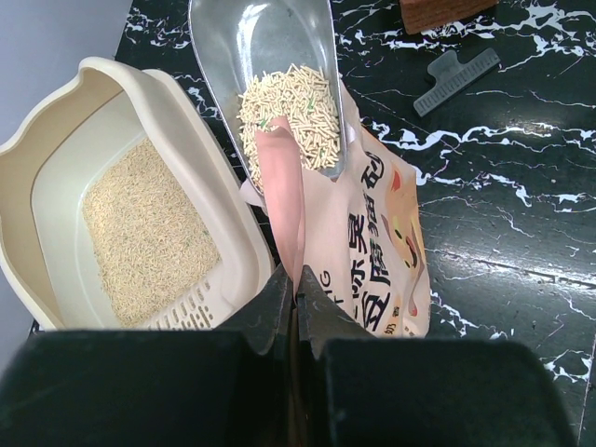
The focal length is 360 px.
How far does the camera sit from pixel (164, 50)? Its depth is about 57 centimeters.
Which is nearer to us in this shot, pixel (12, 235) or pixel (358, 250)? Pixel (358, 250) is in front.
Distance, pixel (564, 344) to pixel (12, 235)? My estimate is 60 centimeters.
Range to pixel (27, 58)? It's about 49 centimeters away.
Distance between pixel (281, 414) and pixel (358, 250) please My estimate is 13 centimeters.
